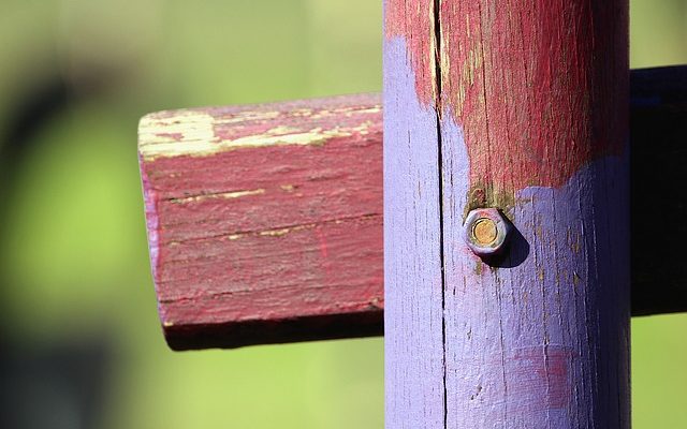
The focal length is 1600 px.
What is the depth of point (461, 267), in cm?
64.4
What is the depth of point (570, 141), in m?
0.64
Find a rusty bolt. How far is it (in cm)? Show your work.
Location: (486, 232)
Edges: (483, 208), (490, 255)
Size in the image = sqrt((490 - 483)^2 + (255 - 208)^2) = 48 px
True size: about 1.9 cm
Depth = focal length * true size / size in the image = 1600 * 1.9 / 48 = 63.3 cm
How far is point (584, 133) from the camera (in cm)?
64.4
